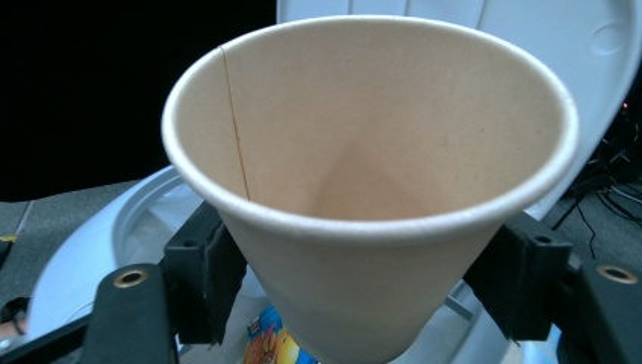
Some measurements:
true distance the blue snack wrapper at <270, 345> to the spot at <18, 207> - 176.6 cm.
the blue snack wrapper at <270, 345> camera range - 27.8 cm.
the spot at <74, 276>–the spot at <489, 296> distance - 15.6 cm.
